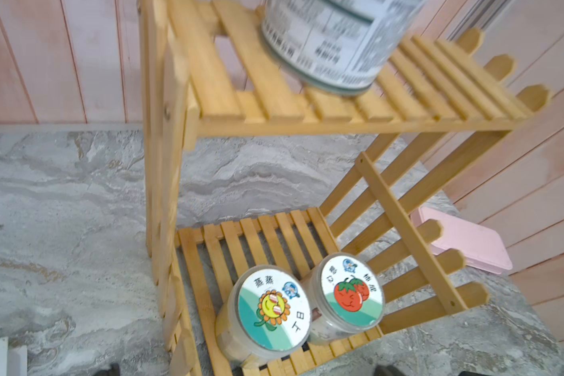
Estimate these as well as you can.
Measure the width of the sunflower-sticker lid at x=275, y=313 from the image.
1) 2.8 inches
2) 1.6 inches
1
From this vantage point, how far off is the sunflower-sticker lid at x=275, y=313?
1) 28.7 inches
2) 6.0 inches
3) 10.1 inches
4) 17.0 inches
3
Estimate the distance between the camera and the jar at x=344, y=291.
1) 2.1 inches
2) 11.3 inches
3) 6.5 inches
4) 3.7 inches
2
